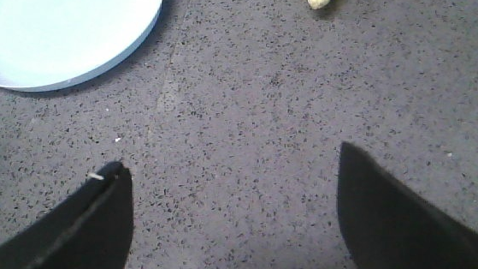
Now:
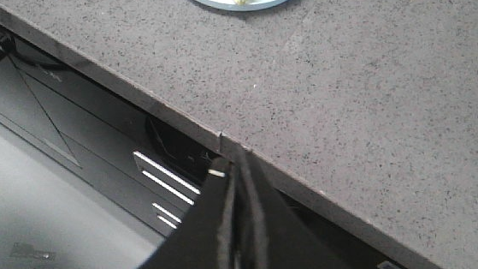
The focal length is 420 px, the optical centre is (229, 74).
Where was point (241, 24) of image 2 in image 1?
[93, 98]
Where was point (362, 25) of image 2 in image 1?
[244, 36]
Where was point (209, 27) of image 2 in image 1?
[50, 121]
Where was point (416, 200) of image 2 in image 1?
hidden
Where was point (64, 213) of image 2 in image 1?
out of view
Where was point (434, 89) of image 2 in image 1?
[357, 84]
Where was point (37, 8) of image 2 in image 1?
out of view
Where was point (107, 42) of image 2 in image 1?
out of view
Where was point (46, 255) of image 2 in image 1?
out of view
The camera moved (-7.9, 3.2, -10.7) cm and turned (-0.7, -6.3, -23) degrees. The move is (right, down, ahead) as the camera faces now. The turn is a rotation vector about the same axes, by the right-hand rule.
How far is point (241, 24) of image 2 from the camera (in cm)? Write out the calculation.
Match in image 1: (93, 98)
Lens distortion: small
Without the rotation = (93, 98) rotated by (0.7, 6.3, 23) degrees = (144, 48)
Parallax in x = 144 - 241 = -97 px
Pixels from centre = 144 - 229 = -85 px
Depth = (focal length * move right - pixels from centre * move ahead) / parallax = (420 * (-7.9) - (-85) * (-10.7)) / (-97) = (-3318 - 909.5) / (-97) = -4227.5 / (-97) = 43.6 cm
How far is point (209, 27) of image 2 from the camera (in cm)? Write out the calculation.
Match in image 1: (50, 121)
Lens distortion: small
Without the rotation = (50, 121) rotated by (0.7, 6.3, 23) degrees = (98, 52)
Parallax in x = 98 - 209 = -111 px
Pixels from centre = 98 - 229 = -131 px
Depth = (focal length * move right - pixels from centre * move ahead) / parallax = (420 * (-7.9) - (-131) * (-10.7)) / (-111) = (-3318 - 1401.7) / (-111) = -4719.7 / (-111) = 42.5 cm
